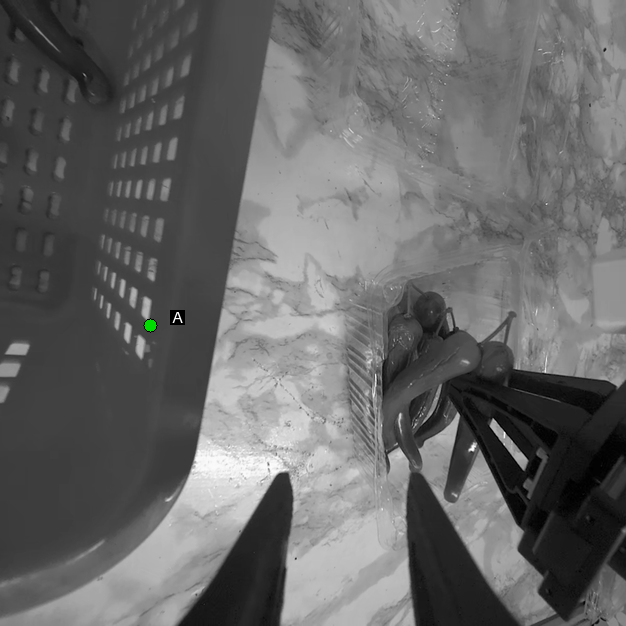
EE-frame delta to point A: 53 millimetres to the left, 37 millimetres up and 21 millimetres forward.
